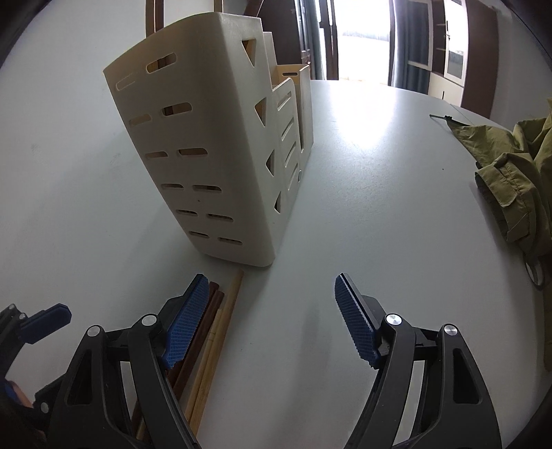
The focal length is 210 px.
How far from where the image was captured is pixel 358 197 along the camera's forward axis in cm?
20.6

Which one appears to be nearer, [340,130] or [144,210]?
[144,210]

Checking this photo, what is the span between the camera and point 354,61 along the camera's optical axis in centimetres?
211.4

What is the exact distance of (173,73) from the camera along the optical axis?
2.42 inches

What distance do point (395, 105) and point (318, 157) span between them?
1.101 feet

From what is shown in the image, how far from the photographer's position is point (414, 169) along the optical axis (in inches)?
8.96

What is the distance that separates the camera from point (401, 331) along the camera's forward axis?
0.06 meters

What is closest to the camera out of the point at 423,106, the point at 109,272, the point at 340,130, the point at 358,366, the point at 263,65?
the point at 263,65

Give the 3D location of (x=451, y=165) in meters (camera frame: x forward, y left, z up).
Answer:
(0.228, -0.263, 0.091)

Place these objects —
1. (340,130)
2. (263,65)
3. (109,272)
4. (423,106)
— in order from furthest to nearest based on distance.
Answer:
1. (423,106)
2. (340,130)
3. (109,272)
4. (263,65)

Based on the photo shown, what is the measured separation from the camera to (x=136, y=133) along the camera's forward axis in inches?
3.57

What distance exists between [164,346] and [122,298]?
0.482ft

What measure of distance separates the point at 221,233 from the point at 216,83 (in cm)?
9.8

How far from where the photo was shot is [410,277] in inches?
5.61

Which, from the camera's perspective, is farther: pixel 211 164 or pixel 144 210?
pixel 144 210

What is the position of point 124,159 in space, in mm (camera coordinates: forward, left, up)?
(381, 351, 155)

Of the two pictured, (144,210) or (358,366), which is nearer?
(358,366)

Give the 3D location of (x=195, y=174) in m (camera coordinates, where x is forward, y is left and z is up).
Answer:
(0.105, 0.043, 0.027)

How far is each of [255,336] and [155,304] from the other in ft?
0.31

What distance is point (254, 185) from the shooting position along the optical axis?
0.11m

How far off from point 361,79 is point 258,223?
10.596ft

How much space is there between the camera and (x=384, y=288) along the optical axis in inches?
5.57

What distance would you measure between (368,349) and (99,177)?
554mm
